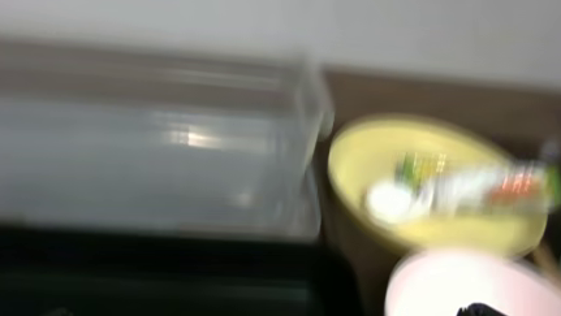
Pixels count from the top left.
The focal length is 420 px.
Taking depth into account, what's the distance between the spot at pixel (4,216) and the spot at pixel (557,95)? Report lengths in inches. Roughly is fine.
About 27 inches.
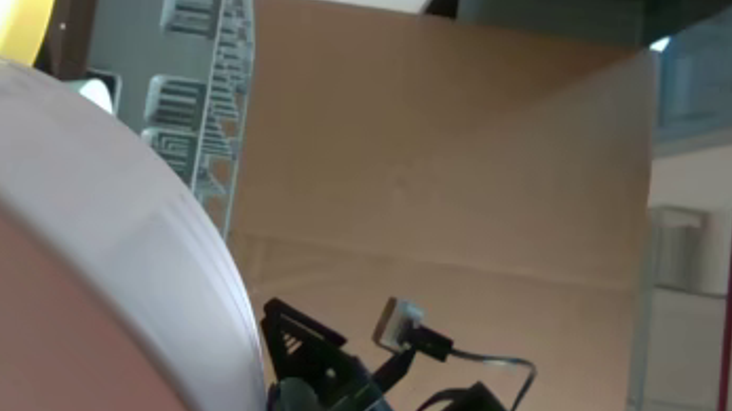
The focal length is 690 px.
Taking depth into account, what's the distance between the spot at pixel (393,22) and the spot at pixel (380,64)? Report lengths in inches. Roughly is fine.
About 3 inches.
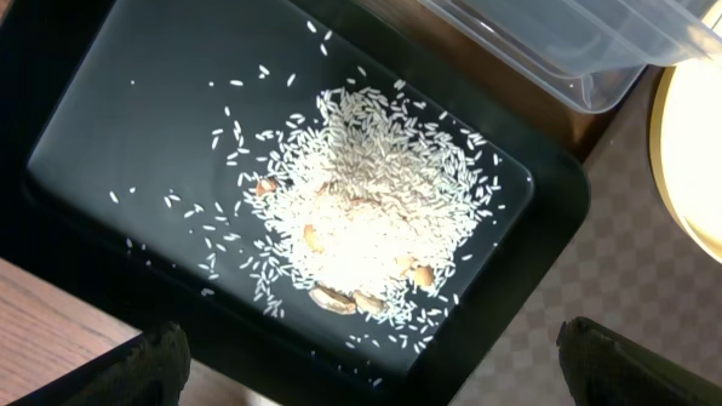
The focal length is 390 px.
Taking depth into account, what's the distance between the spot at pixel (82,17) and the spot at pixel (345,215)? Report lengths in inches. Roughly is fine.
About 6 inches.
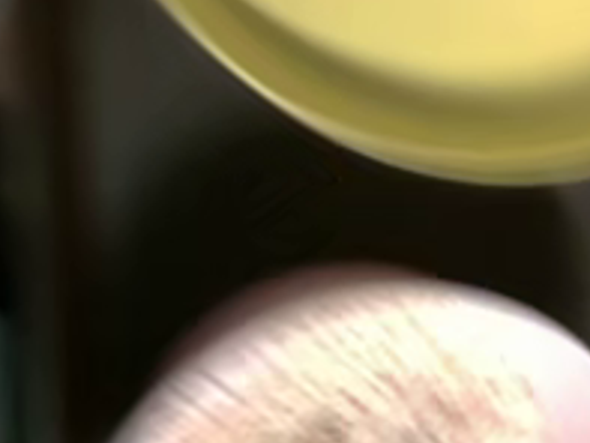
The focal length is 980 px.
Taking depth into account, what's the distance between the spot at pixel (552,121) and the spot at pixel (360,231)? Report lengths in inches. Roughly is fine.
About 2 inches.
